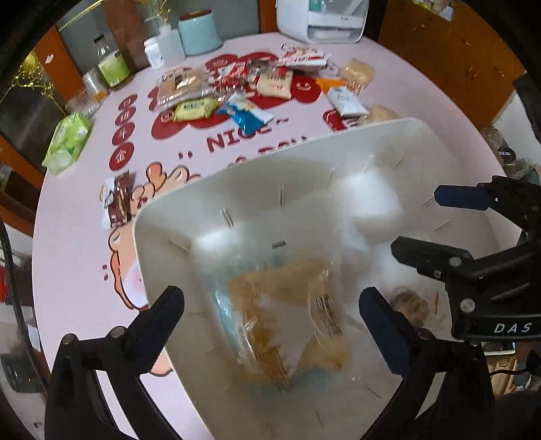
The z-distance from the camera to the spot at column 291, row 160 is 0.17m.
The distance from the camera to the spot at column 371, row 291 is 0.10m.
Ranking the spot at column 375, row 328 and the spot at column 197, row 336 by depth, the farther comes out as the spot at column 197, row 336.
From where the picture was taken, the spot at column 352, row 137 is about 0.17m away.
